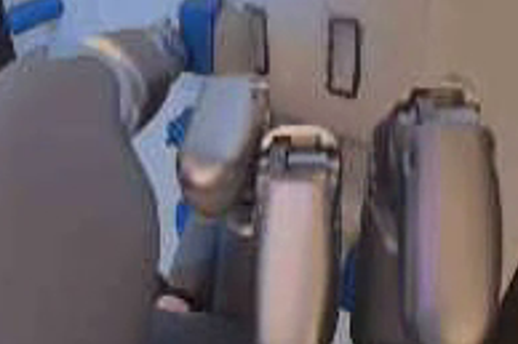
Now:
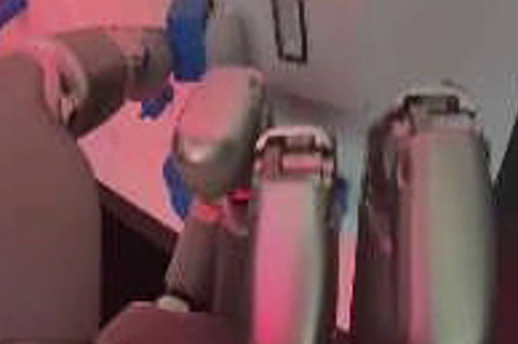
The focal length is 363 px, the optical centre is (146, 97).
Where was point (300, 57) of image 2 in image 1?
[350, 90]
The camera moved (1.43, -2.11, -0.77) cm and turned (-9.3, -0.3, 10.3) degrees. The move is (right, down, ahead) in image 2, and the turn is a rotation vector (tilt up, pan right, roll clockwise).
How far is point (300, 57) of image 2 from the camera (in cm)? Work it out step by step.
Match in image 1: (350, 90)
Lens distortion: too large to triangulate
Depth by eye ≈ 11.9 cm
